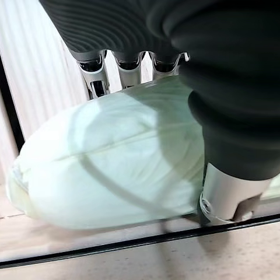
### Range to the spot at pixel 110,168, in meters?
0.119 m

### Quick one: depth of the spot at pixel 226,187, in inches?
3.6 in

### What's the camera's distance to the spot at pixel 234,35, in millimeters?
55 mm

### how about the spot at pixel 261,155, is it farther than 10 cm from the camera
no

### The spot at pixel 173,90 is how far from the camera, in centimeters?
11.4 cm

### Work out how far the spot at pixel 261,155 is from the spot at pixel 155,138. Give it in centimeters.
5.9 cm

